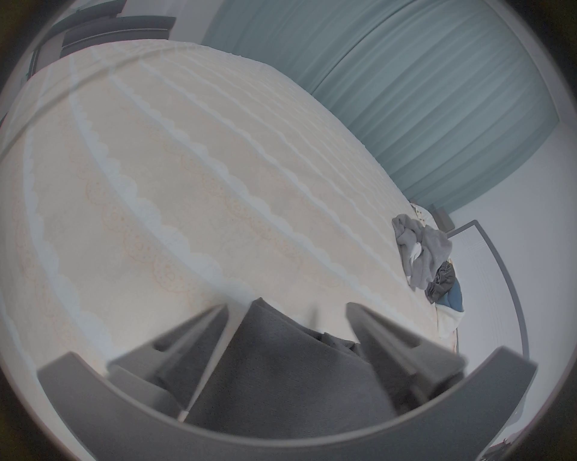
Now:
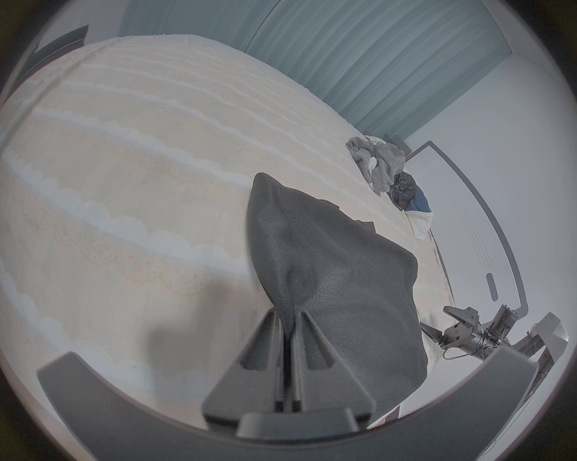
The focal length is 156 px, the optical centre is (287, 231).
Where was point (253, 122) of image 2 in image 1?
[291, 192]
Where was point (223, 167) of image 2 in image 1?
[223, 272]
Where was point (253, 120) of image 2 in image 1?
[292, 189]
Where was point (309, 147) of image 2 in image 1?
[350, 233]
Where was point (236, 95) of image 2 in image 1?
[283, 148]
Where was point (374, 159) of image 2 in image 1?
[419, 246]
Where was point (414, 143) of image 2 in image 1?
[460, 219]
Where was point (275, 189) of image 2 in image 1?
[279, 327]
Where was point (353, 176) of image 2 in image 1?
[391, 269]
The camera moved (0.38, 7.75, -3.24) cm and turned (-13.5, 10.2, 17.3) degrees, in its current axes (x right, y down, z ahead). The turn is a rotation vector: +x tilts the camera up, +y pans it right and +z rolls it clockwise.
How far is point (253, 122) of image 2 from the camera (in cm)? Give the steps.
In image 1: (291, 192)
Lens distortion: too large to triangulate
Estimated depth ≈ 19.5 cm
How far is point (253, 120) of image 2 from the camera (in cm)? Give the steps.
In image 1: (292, 189)
Lens distortion: too large to triangulate
Estimated depth ≈ 19.7 cm
